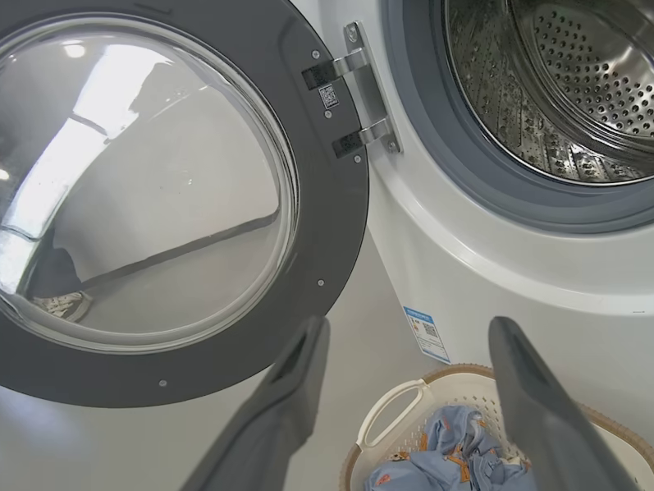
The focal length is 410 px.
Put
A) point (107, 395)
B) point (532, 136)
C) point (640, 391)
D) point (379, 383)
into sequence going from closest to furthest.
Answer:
point (640, 391)
point (107, 395)
point (532, 136)
point (379, 383)

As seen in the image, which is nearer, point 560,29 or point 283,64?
point 283,64

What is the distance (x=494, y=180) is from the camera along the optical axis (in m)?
0.39

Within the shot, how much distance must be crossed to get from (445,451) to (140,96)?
1.480 feet

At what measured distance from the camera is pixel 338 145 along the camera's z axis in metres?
0.42

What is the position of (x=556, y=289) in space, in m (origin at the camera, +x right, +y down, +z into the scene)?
(0.228, 0.044, 0.370)

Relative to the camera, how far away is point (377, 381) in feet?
2.20

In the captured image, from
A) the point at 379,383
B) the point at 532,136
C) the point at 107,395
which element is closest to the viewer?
the point at 107,395

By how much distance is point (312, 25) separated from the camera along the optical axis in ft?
1.38

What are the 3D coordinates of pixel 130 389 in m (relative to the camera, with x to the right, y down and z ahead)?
(-0.193, 0.144, 0.428)

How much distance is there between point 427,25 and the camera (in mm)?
379

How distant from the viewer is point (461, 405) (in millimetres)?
463

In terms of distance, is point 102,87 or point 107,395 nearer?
point 102,87

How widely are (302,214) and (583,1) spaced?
44.8cm

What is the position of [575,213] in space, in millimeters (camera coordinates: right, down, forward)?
(214, -29, 320)

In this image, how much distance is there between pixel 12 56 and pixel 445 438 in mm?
515

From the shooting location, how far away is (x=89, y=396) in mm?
420

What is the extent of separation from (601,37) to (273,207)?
1.544 feet

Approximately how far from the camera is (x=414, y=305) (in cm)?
58.7

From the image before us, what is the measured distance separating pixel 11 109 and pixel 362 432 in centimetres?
42.6

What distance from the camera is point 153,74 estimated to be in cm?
36.7

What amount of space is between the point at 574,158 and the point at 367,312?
0.51 m

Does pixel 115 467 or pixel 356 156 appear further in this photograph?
pixel 115 467
